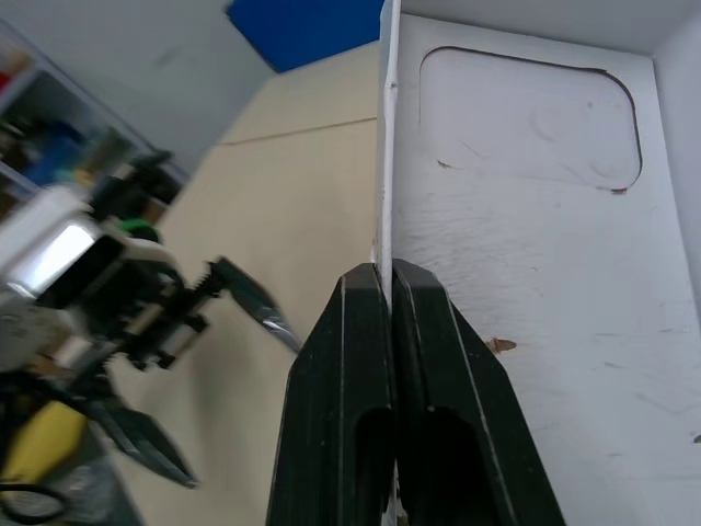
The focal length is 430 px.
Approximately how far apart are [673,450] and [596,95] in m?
0.114

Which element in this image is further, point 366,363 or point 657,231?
point 657,231

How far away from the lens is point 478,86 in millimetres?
142

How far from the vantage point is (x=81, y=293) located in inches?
7.09

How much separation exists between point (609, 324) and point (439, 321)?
8.2 cm

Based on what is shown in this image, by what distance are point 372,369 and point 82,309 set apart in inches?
6.88

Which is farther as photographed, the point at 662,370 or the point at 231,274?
the point at 231,274

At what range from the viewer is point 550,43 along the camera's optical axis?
0.150m

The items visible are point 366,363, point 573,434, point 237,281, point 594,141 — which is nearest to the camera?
point 366,363

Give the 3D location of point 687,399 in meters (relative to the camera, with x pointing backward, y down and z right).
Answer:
(-0.115, 0.037, 0.092)

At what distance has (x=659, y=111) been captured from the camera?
0.499 ft

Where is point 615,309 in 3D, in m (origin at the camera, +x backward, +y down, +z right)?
(-0.124, 0.014, 0.079)

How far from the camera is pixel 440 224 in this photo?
0.124 meters

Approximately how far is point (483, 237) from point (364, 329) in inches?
2.80

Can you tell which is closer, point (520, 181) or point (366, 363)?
point (366, 363)

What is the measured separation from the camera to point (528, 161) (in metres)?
0.137

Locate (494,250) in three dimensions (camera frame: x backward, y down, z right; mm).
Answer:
(-123, -3, 43)

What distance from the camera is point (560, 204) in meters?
0.134

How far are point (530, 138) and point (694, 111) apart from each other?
56 millimetres

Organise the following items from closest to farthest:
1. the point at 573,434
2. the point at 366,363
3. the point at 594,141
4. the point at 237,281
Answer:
1. the point at 366,363
2. the point at 573,434
3. the point at 594,141
4. the point at 237,281

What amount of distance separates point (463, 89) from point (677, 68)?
0.078 metres

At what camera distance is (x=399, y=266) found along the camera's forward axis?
8.1cm

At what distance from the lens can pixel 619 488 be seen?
4.13 inches
